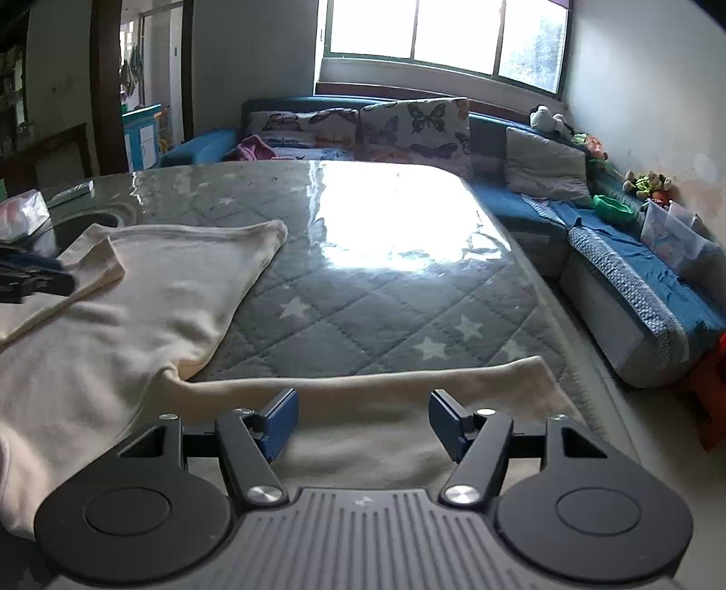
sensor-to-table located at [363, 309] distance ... 25.2 centimetres
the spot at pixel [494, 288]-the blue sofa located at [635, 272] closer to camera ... the spot at pixel [494, 288]
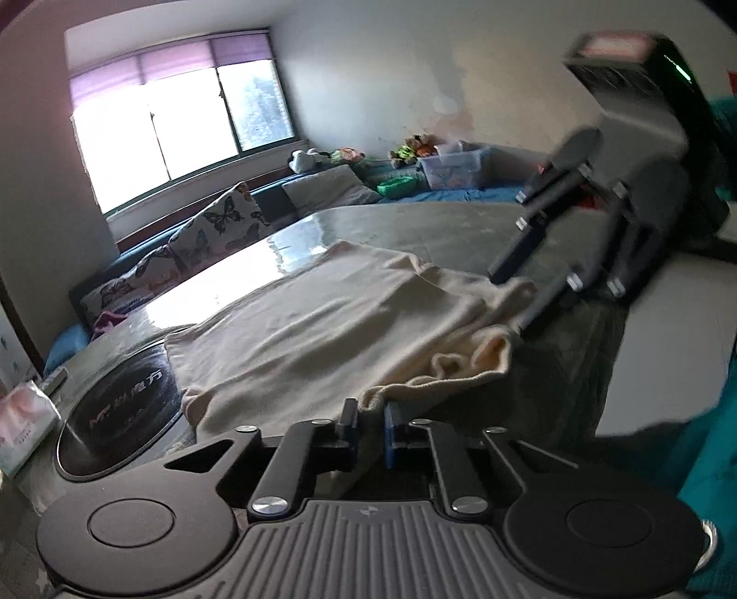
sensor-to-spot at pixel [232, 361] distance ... 28.5 centimetres
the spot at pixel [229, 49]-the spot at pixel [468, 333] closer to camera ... the spot at pixel [468, 333]
